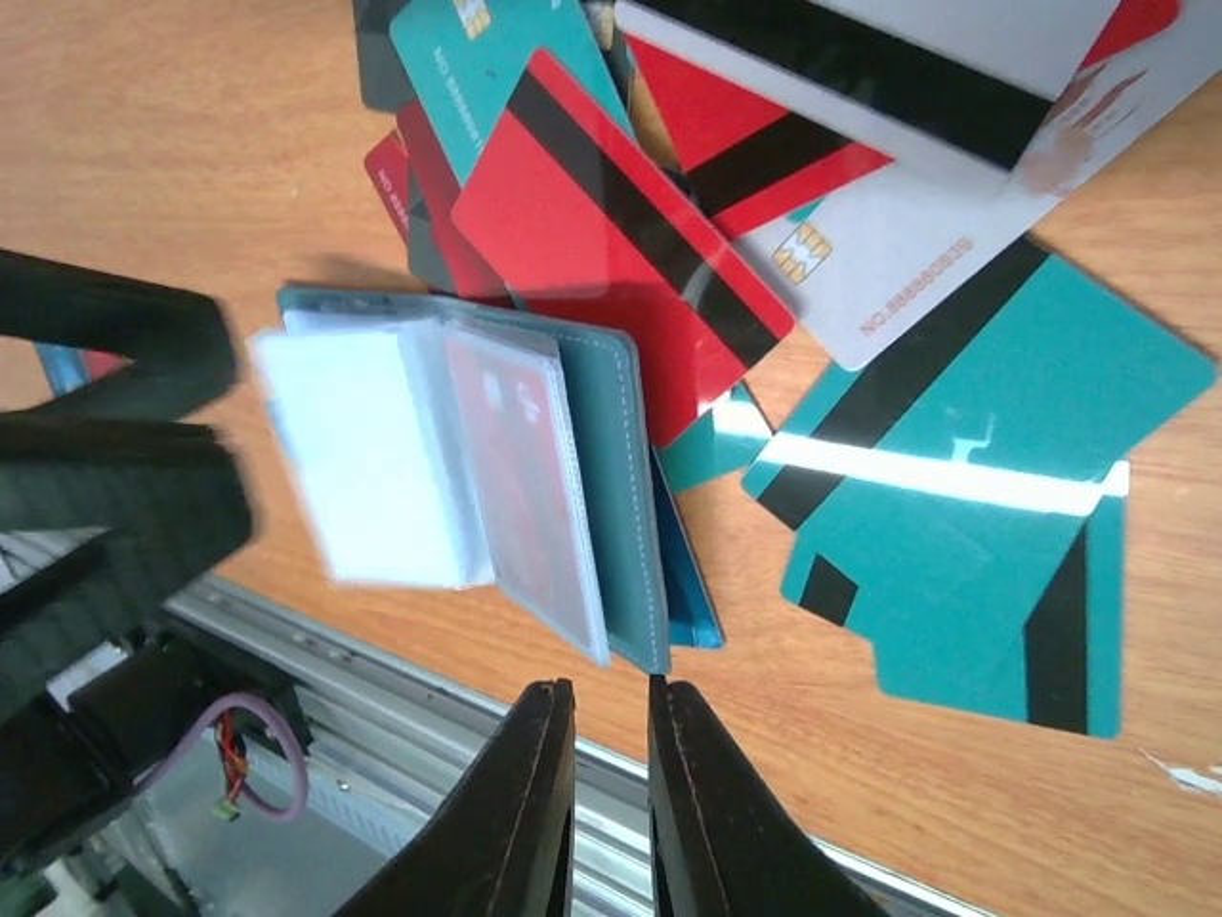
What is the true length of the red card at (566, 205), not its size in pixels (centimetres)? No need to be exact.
It measures roughly 8 cm.
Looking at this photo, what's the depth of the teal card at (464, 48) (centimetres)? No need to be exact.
18 cm or so.
